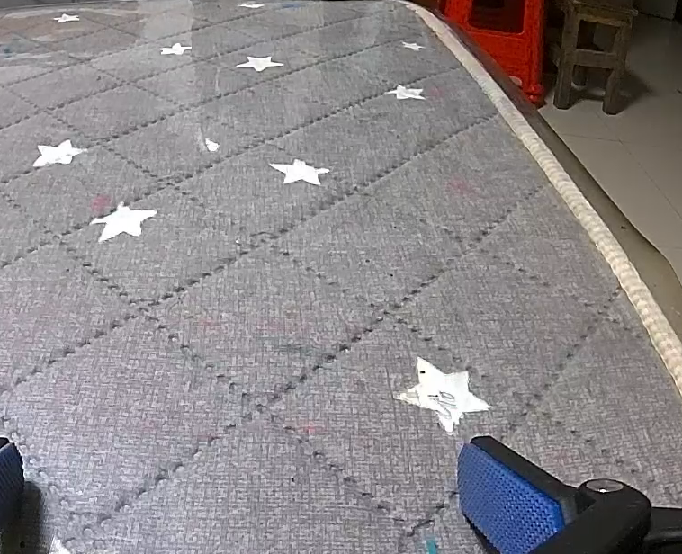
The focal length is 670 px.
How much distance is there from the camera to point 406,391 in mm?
182

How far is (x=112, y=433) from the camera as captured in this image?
161 mm

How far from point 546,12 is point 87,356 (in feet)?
7.316

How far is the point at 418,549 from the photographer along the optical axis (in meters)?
0.141

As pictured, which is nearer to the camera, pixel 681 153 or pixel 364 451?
pixel 364 451

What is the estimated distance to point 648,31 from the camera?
10.824ft

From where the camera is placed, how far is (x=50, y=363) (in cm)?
17.8

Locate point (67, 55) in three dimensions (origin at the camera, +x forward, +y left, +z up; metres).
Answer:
(0.389, 0.173, 0.145)

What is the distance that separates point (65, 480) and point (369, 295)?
0.332 feet

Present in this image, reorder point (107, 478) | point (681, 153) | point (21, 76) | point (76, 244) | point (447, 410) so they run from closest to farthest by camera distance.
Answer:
point (107, 478) < point (447, 410) < point (76, 244) < point (21, 76) < point (681, 153)

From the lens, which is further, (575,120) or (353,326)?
(575,120)

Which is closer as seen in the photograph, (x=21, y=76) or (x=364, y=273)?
(x=364, y=273)

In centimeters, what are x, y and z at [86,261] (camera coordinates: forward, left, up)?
(21.3, 8.5, 0.5)

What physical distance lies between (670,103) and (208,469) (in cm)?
276.4

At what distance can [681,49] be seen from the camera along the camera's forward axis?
123.94 inches

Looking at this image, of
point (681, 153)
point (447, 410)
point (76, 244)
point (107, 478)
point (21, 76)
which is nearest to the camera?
point (107, 478)

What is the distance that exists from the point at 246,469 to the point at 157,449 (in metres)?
0.023

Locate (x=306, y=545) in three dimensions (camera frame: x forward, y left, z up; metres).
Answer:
(0.142, 0.007, -0.060)

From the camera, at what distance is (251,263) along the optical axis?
0.204 m

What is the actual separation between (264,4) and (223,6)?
0.105ft

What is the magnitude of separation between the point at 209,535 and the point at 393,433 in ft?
0.181

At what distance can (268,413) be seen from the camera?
172 mm

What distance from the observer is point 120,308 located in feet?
0.655
